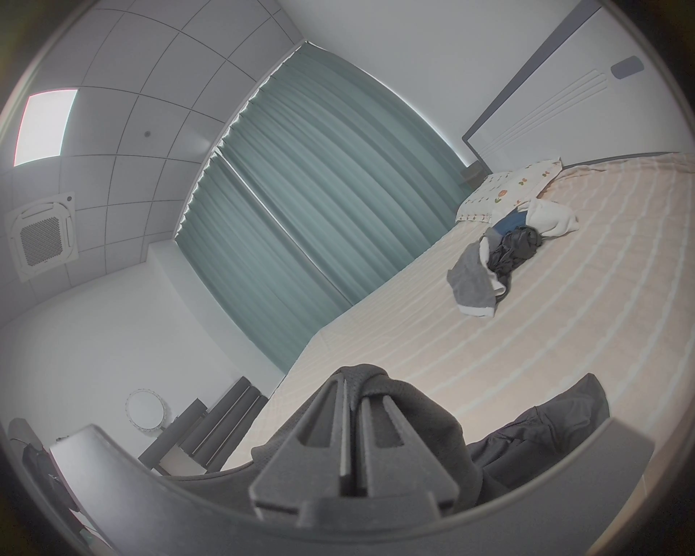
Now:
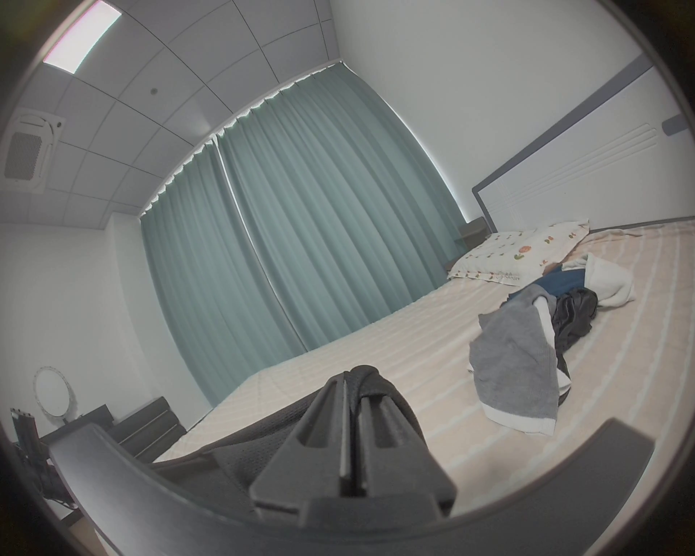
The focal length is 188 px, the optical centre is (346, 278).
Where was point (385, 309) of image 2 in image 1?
[409, 257]
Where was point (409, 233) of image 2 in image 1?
[416, 187]
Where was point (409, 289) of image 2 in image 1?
[426, 236]
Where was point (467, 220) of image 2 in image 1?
[466, 165]
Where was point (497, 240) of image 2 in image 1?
[490, 182]
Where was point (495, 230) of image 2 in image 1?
[490, 172]
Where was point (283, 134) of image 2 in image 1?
[279, 127]
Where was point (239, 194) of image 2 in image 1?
[259, 193]
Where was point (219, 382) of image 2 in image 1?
[287, 352]
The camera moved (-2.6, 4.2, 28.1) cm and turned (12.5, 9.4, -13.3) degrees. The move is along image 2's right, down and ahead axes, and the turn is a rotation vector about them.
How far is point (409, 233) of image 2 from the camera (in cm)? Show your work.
Same point in image 1: (416, 187)
Lens distortion: too large to triangulate
Depth ≈ 144.3 cm
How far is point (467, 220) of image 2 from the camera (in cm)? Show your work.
Same point in image 1: (466, 165)
Lens distortion: too large to triangulate
Depth ≈ 133.3 cm
